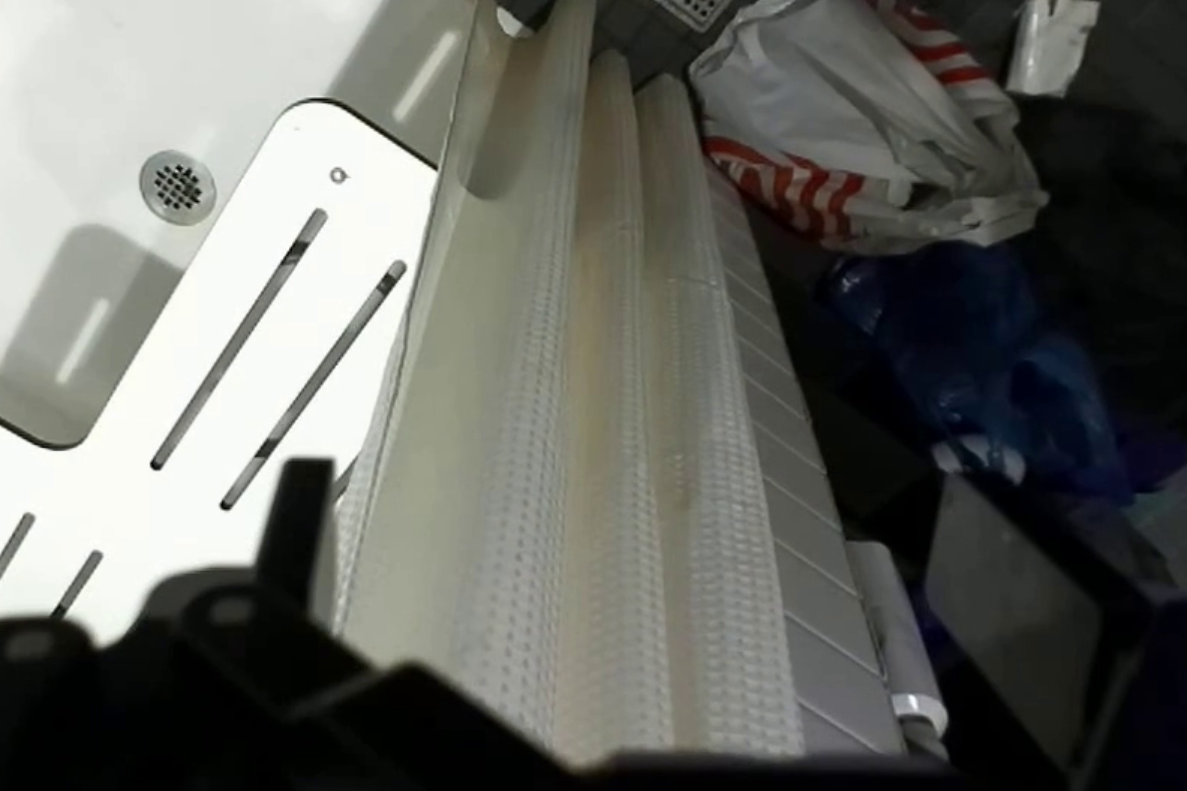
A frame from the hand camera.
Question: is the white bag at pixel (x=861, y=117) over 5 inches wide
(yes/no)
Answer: yes

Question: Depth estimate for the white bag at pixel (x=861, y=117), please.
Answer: About 139.9 centimeters from the camera.

